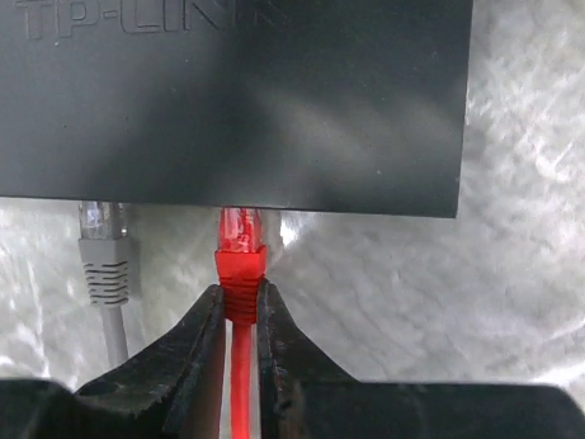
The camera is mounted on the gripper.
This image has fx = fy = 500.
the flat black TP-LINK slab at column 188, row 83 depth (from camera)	4.9 inches
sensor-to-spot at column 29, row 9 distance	5.1 inches
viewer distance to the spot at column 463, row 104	4.4 inches
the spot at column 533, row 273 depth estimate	5.4 inches
